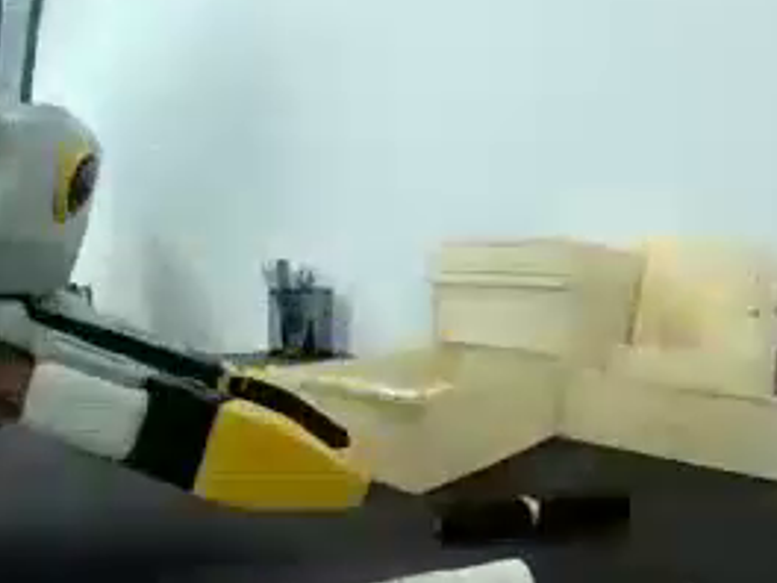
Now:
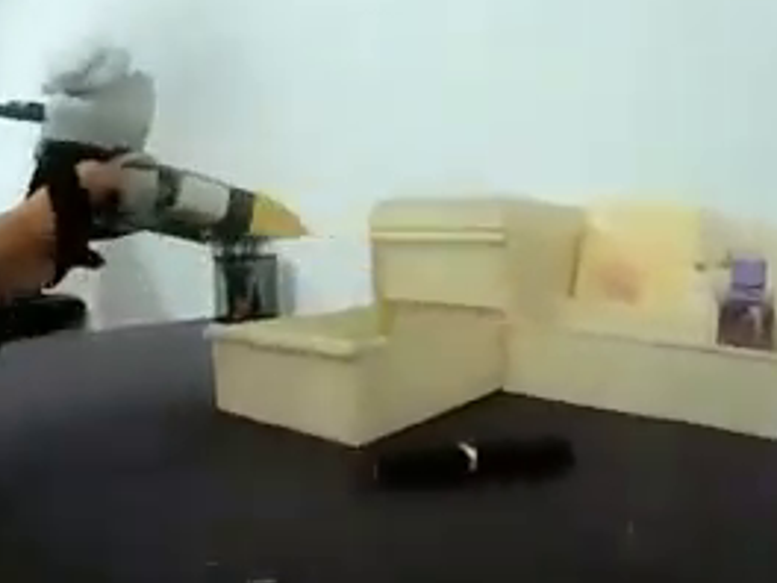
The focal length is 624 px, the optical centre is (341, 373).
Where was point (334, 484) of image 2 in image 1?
[397, 537]
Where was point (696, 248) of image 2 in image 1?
[752, 295]
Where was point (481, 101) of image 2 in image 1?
[537, 141]
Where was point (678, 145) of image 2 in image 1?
[733, 188]
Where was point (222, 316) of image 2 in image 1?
[277, 351]
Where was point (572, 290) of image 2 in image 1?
[630, 336]
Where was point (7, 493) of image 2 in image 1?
[64, 531]
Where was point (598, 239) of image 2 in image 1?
[656, 285]
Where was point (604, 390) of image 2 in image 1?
[661, 438]
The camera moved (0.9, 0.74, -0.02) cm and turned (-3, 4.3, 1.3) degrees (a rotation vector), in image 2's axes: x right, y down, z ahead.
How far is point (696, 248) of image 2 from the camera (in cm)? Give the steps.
Match in image 1: (752, 295)
Lens distortion: too large to triangulate
Depth by eye ~ 44.2 cm
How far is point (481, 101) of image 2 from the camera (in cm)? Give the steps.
Match in image 1: (537, 141)
Lens distortion: too large to triangulate
Depth by eye ~ 64.8 cm
